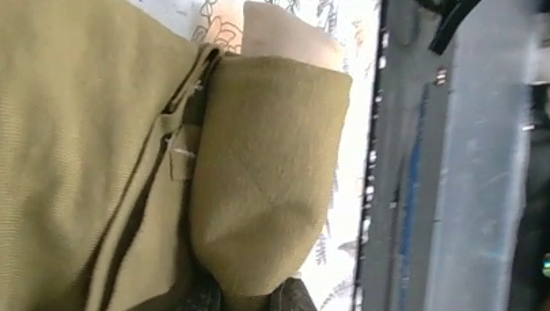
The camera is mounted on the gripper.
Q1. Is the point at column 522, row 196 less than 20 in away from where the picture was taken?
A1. no

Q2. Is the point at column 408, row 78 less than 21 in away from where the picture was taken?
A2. yes

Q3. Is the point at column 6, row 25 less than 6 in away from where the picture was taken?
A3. yes

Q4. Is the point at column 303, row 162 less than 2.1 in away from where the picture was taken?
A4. no

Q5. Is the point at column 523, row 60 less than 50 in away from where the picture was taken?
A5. yes

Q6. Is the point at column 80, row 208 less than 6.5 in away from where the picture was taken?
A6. yes

